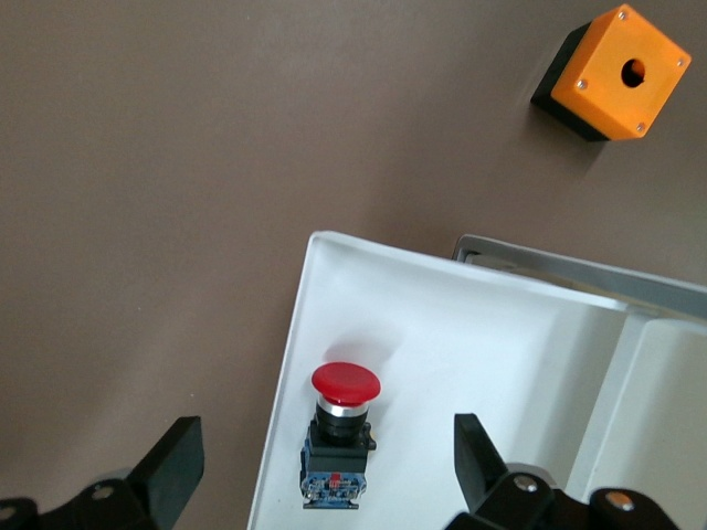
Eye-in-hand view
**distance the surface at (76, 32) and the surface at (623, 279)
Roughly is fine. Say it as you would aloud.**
four hundred fourteen millimetres

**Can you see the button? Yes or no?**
yes

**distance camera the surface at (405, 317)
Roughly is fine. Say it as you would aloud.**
two hundred fifty-four millimetres

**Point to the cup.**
can't see any cup

